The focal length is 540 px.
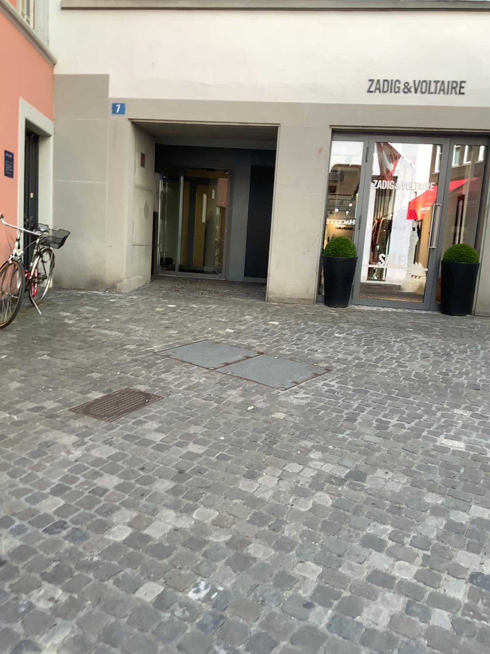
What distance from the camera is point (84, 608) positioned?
1777 mm

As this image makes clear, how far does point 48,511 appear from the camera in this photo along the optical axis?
2.32 meters

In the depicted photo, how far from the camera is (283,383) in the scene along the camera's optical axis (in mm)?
4078

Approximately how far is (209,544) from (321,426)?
134 centimetres

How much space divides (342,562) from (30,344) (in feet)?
12.1

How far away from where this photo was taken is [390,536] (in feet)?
7.27

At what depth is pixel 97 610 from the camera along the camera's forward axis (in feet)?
5.80

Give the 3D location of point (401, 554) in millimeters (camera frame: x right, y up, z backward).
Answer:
(598, -886, -2105)

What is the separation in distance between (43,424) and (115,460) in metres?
0.66

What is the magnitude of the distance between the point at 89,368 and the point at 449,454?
271 cm

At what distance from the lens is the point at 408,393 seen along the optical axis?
3.96 m

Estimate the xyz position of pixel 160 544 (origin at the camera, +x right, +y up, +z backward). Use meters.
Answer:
(-0.33, -0.85, -2.12)

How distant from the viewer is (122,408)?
347cm

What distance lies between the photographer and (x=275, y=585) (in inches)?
75.3

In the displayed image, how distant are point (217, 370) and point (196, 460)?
1559mm

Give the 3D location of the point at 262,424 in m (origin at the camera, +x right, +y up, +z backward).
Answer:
(0.10, -0.60, -3.31)

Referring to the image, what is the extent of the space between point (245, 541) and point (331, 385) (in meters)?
2.06

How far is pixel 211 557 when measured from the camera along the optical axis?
6.73 ft
